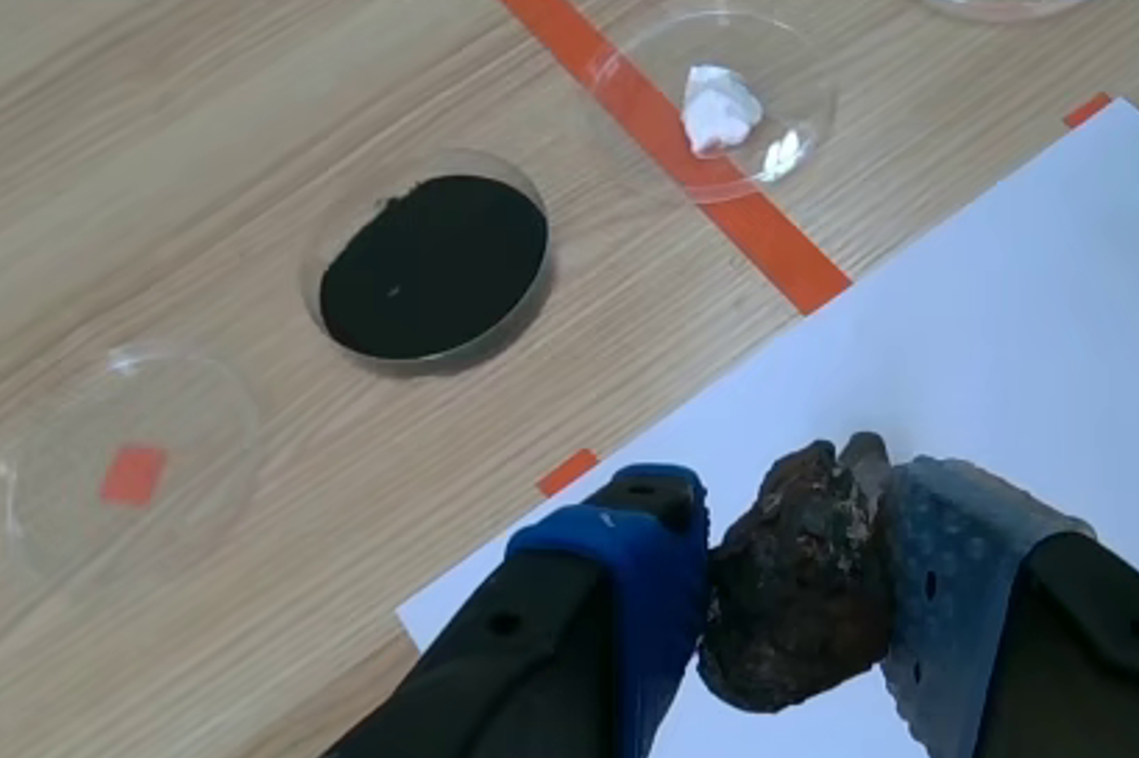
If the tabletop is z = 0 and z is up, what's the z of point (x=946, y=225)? 0 millimeters.
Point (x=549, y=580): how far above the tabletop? 201 millimeters.
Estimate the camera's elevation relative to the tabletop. 301 millimeters.
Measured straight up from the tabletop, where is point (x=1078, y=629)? 201 millimeters.
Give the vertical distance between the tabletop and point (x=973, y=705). 177 millimeters.
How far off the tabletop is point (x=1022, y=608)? 192 millimeters.
